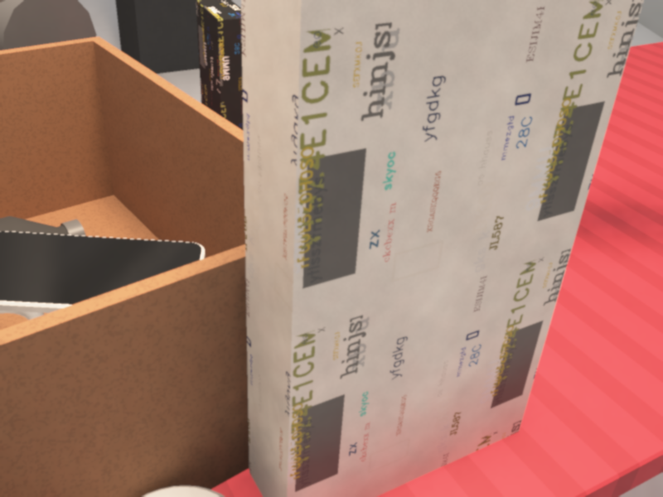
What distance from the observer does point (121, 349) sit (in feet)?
1.14

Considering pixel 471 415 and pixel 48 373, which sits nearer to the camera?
pixel 48 373

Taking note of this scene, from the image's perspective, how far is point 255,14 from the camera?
285 mm

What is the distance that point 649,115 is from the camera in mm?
1043

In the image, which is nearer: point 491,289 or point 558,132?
point 558,132

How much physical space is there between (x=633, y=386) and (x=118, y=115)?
1.694 ft

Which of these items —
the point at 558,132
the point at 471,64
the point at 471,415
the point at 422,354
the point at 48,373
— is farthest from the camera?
the point at 471,415

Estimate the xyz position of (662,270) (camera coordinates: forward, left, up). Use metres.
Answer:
(0.691, -0.329, -0.022)

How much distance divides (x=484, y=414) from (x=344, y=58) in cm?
28.5

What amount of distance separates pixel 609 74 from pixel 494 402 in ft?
0.73

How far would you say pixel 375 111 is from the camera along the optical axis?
0.29 m

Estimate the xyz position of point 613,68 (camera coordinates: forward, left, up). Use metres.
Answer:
(0.351, -0.142, 0.091)

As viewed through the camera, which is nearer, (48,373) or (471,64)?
(471,64)

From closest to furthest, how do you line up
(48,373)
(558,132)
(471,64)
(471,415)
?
(471,64) < (48,373) < (558,132) < (471,415)

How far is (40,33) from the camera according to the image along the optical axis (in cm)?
68.7

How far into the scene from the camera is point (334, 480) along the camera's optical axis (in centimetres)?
41.5

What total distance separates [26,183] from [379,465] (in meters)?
0.46

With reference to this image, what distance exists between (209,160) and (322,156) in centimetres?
27.1

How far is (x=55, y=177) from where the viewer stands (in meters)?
0.70

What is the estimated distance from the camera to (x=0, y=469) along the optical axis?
334 mm

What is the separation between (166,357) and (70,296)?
0.12 metres

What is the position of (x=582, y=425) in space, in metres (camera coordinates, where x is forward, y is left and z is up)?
(0.511, -0.184, -0.130)

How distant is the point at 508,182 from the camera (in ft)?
1.17
